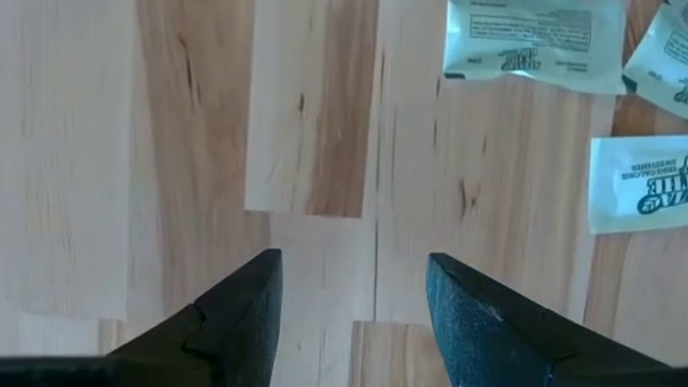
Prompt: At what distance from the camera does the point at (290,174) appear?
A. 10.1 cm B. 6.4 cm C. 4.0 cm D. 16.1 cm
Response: D

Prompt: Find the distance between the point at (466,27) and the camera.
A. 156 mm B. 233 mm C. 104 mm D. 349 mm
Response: A

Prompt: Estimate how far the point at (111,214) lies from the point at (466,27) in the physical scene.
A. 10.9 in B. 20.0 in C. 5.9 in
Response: C

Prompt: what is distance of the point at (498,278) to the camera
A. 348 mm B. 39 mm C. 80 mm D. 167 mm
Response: D

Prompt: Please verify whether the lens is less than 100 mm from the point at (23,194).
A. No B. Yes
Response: A

